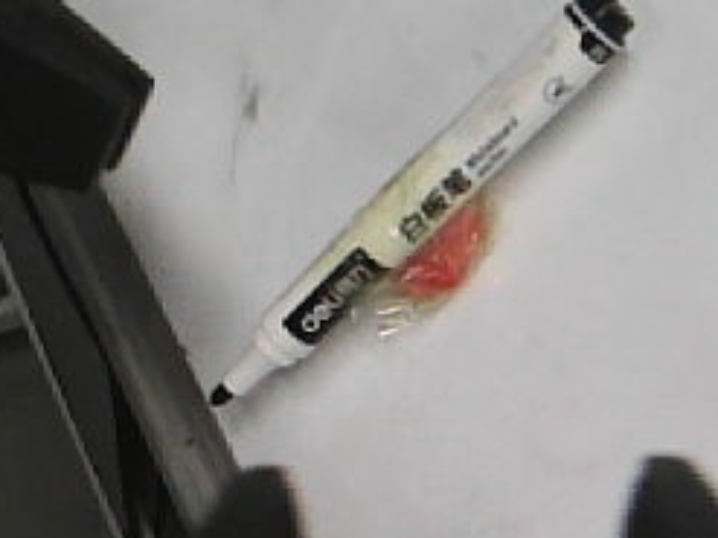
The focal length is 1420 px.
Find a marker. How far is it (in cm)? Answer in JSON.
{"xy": [577, 47], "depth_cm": 30.5}
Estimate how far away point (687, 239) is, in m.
0.305
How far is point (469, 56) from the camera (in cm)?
35.0
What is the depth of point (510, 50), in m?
0.343
